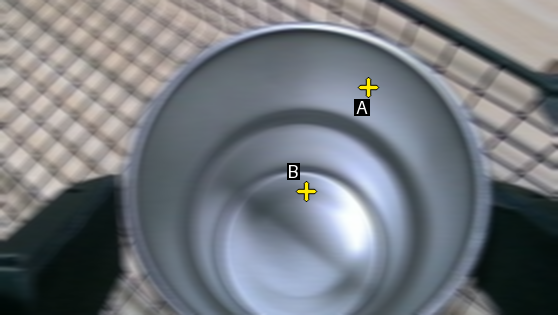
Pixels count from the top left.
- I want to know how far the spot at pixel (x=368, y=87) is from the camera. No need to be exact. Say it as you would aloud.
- ten centimetres
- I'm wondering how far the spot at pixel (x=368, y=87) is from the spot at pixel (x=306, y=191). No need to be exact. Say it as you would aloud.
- four centimetres
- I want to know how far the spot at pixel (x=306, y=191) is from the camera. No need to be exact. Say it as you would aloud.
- twelve centimetres
